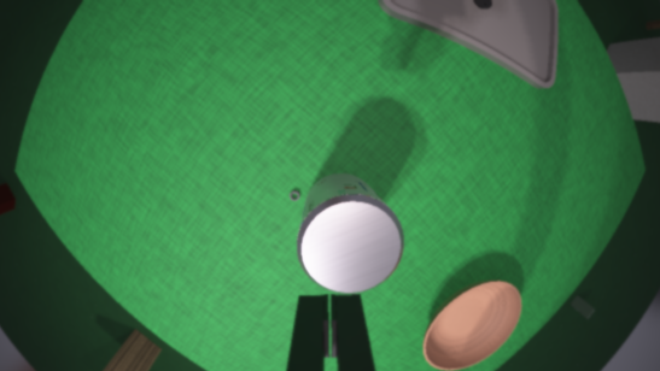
(1) Approach-axis distance from fingertips to the bowl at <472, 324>, please.
Solution: The bowl: 0.190 m.
(2) Sideways adjustment for the surface at <261, 192>?
Solution: 0.070 m to the left, approximately.
(3) Gripper-to-can alignment offset, please.
Solution: About 0.012 m to the right and 0.003 m up.
